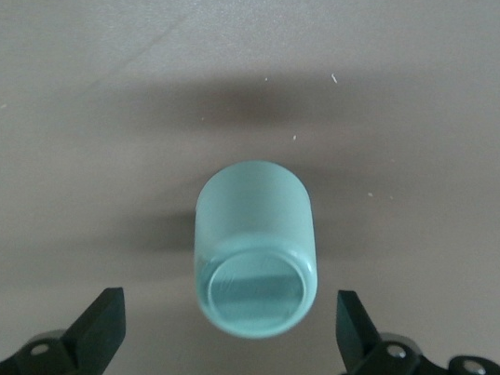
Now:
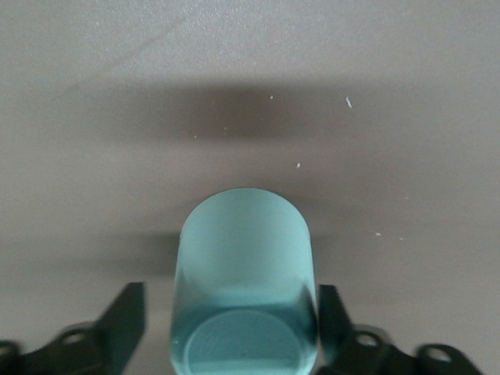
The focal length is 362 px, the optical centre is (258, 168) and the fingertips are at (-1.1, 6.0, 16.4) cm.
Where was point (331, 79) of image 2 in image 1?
[318, 59]
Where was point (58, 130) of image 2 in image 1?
[83, 122]
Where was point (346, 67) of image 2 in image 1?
[330, 47]
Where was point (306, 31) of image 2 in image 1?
[292, 18]
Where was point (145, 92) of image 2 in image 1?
[156, 83]
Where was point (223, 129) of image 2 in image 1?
[227, 111]
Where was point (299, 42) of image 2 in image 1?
[286, 29]
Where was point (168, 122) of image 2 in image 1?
[177, 108]
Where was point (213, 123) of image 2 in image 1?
[218, 106]
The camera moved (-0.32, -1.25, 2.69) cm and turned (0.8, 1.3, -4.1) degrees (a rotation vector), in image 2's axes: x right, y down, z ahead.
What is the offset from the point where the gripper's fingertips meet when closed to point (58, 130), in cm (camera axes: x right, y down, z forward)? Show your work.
Same point in image 1: (83, 122)
Lens distortion: small
Corrected for the turn = (83, 122) rotated by (-0.8, -1.3, 4.1) degrees = (77, 114)
Disparity in x = 77 - 58 = 19 px
Pixels from centre = 77 - 258 = -181 px
Depth = (focal length · move right - pixels from centre · move ahead) / disparity = (362 · (-0.32) - (-181) · 2.69) / 19 = (-115.84 - (-486.89)) / 19 = 371.05 / 19 = 19.5 cm
Right of the camera = (x - centre x) · depth / focal length = (58 - 258) · 19.5 / 362 = -10.8 cm
Down from the camera = (y - centre y) · depth / focal length = (130 - 168) · 19.5 / 362 = -2.0 cm
Offset = (right, down, depth) - fingertips = (-10.8, -2.0, 19.5) - (-1.1, 6.0, 16.4) = (-9.7, -8.0, 3.1) cm
Between the fingers? no
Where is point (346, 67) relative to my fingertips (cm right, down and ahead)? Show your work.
Same point in image 1: (330, 47)
Lens distortion: small
Corrected for the turn = (330, 47) rotated by (-0.8, -1.3, 4.1) degrees = (329, 58)
Disparity in x = 329 - 346 = -17 px
Pixels from centre = 329 - 258 = 71 px
Depth = (focal length · move right - pixels from centre · move ahead) / disparity = (362 · (-0.32) - 71 · 2.69) / (-17) = (-115.84 - 190.99) / (-17) = -306.83 / (-17) = 18.0 cm
Right of the camera = (x - centre x) · depth / focal length = (346 - 258) · 18.0 / 362 = 4.4 cm
Down from the camera = (y - centre y) · depth / focal length = (67 - 168) · 18.0 / 362 = -5.0 cm
Offset = (right, down, depth) - fingertips = (4.4, -5.0, 18.0) - (-1.1, 6.0, 16.4) = (5.5, -11.0, 1.6) cm
Between the fingers? no
